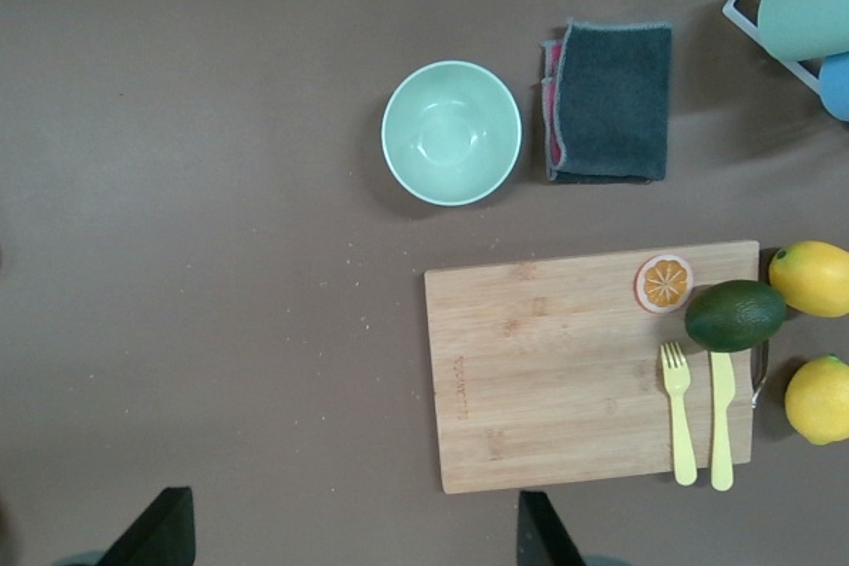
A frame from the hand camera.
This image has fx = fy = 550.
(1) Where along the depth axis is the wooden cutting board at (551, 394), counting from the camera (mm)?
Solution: Estimated at 559 mm.
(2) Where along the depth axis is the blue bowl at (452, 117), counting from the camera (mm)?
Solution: Estimated at 503 mm.
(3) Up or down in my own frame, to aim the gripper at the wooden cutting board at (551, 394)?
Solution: Move the gripper down.
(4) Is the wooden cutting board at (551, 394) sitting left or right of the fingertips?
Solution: Easy: right.
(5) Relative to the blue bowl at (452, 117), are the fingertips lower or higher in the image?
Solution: The fingertips are lower in the image.
